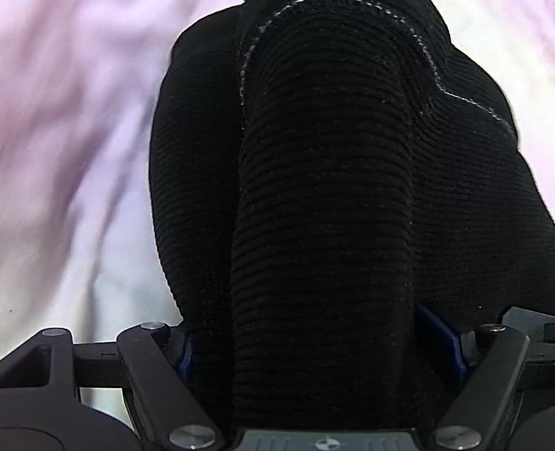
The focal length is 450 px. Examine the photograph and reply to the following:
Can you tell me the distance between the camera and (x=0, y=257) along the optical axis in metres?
0.132

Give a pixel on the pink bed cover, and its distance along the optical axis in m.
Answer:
(23, 49), 0.146 m

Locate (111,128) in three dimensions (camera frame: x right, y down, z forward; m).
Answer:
(-0.069, -0.039, 0.171)

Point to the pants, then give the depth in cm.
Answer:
(343, 170), 8.5 cm

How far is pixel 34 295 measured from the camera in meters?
0.138

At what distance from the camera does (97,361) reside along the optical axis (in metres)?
0.088

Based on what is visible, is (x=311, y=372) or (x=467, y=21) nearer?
(x=311, y=372)

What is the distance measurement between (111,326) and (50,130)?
77 millimetres

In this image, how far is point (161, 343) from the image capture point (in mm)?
99

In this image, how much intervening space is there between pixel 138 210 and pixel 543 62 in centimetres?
66.3

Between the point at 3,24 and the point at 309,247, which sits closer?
the point at 309,247

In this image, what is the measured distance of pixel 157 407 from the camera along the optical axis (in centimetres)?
7.0

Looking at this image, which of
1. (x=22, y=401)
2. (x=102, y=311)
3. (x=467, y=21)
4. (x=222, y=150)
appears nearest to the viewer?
(x=22, y=401)

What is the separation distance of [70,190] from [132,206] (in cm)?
2.6

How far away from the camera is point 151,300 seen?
0.168 meters

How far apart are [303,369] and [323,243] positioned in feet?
0.083

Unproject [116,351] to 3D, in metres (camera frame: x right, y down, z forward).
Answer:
(-0.036, 0.028, 0.091)

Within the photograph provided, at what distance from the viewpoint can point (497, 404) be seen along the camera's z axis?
0.207ft

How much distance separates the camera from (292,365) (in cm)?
8.5
